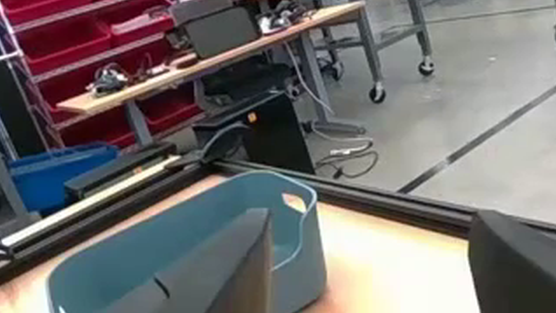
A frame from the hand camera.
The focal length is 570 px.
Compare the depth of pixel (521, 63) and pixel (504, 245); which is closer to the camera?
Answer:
Pixel (504, 245).
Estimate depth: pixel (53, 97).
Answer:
3.26 m.
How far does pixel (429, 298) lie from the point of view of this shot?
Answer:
0.40 m.
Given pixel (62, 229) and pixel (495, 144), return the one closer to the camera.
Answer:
Pixel (62, 229).
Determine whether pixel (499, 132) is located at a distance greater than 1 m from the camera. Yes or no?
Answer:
Yes.
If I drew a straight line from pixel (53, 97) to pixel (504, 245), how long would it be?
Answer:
3.45 m.
